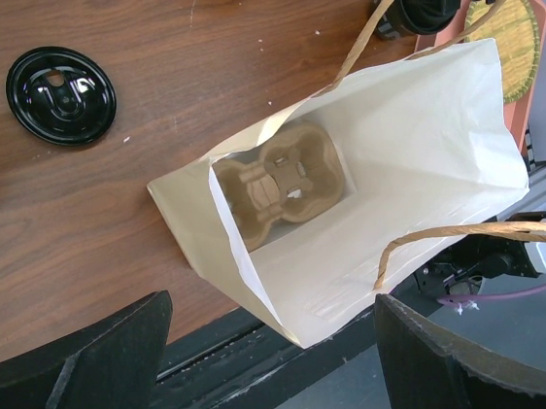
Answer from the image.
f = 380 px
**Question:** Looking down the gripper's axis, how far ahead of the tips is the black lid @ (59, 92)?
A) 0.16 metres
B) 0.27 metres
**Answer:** B) 0.27 metres

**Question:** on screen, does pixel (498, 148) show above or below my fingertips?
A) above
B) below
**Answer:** A) above

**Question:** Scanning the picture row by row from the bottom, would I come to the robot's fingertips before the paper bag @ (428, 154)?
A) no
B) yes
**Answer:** B) yes

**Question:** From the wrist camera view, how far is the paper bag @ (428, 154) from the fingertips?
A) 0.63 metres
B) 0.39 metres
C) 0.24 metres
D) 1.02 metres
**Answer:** C) 0.24 metres

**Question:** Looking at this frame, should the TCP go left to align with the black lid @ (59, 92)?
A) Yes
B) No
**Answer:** A) Yes

